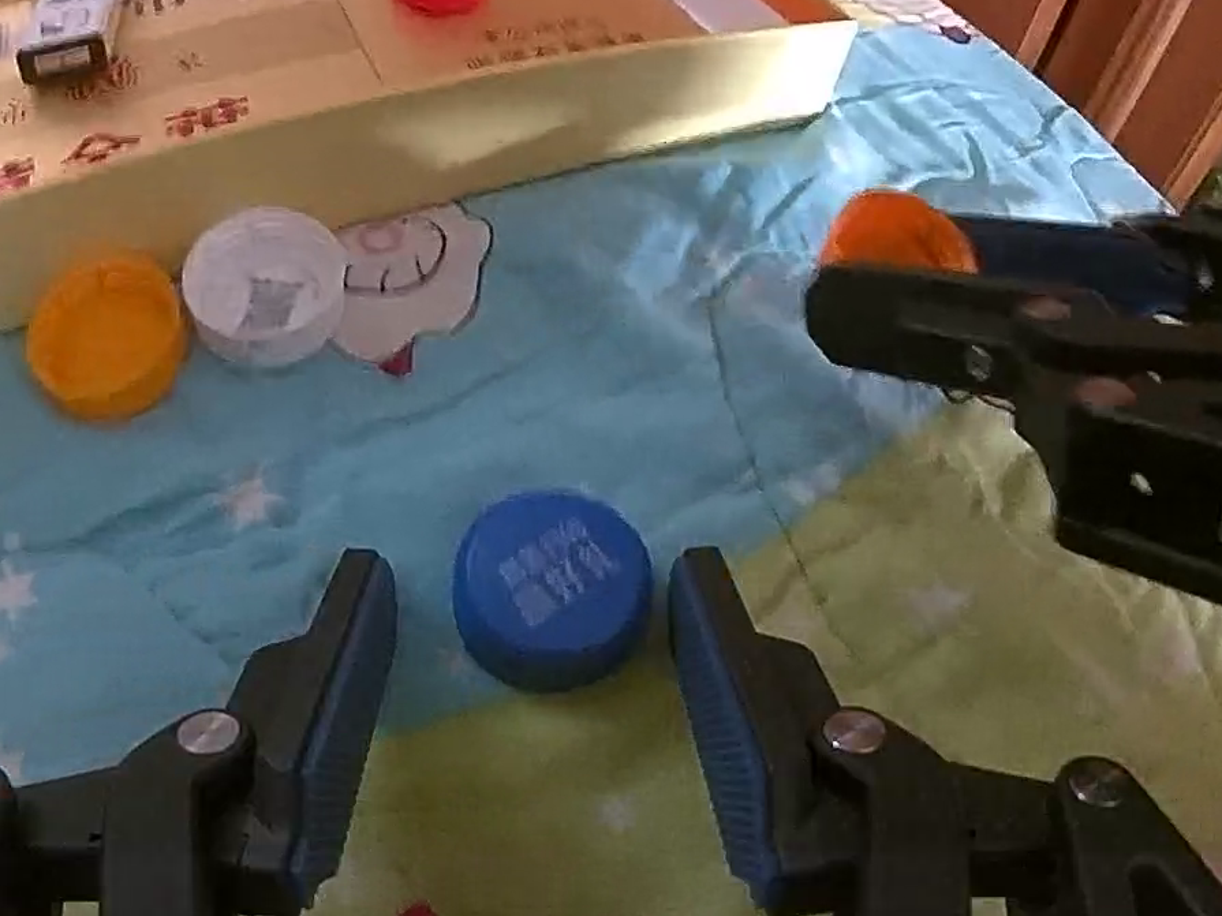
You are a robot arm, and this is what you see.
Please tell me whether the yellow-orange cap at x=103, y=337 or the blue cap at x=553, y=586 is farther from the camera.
yellow-orange cap
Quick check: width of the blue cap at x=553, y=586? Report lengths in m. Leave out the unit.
0.030
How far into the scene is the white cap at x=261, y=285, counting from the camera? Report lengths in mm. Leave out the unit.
149
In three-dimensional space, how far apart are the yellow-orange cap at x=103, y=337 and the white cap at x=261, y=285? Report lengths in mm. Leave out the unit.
32
